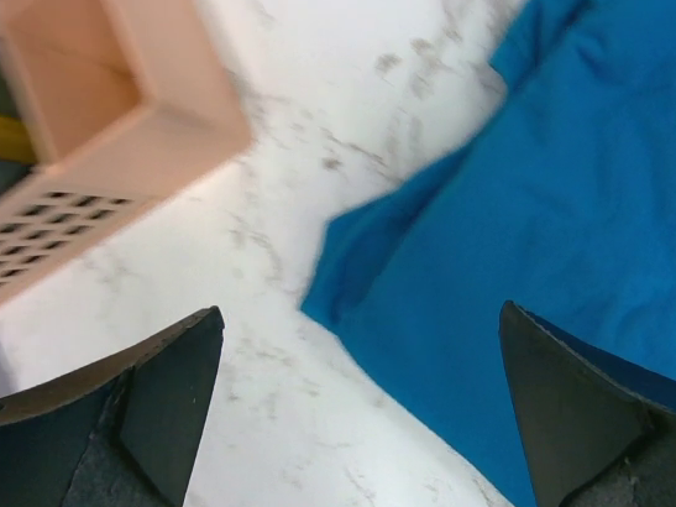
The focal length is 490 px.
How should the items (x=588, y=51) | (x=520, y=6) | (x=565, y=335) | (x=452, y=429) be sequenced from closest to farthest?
1. (x=565, y=335)
2. (x=588, y=51)
3. (x=452, y=429)
4. (x=520, y=6)

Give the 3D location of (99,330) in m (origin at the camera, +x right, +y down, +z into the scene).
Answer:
(-0.162, 0.053, 0.336)

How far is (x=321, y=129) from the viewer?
27.8 centimetres

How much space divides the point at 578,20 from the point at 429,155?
91 millimetres

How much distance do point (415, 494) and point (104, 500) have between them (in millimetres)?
218

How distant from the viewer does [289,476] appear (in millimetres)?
290

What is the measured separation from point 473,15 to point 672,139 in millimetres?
116

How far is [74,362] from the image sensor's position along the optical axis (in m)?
0.34

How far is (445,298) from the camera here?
0.713 feet

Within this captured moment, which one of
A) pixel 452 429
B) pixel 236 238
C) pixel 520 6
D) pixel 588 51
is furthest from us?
pixel 236 238

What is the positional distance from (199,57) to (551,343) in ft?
0.80

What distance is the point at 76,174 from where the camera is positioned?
0.24m

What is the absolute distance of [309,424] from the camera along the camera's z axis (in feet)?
0.93

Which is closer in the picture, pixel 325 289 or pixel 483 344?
pixel 483 344

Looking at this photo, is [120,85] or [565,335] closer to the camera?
[565,335]

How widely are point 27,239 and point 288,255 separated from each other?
0.15 metres

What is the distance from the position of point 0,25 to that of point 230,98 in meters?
0.11

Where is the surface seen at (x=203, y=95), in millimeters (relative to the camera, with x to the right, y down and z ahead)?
(-69, -81, 254)

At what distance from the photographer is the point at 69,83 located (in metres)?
0.26

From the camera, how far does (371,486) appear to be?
27.3 centimetres

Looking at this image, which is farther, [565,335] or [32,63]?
[32,63]

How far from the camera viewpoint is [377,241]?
0.816ft

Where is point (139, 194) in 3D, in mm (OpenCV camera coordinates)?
(-118, -35, 293)
